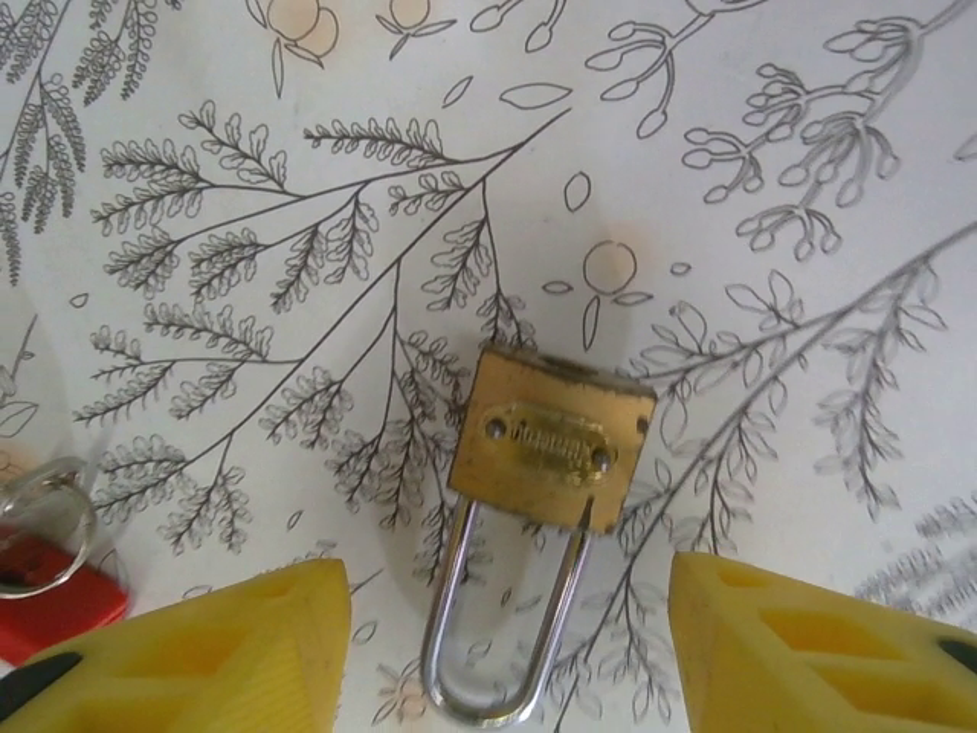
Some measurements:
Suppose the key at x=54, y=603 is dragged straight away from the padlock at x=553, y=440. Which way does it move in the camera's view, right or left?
left

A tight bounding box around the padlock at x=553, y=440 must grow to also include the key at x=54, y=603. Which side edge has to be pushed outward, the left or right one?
left

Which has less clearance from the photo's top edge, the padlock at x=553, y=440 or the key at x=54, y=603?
the padlock

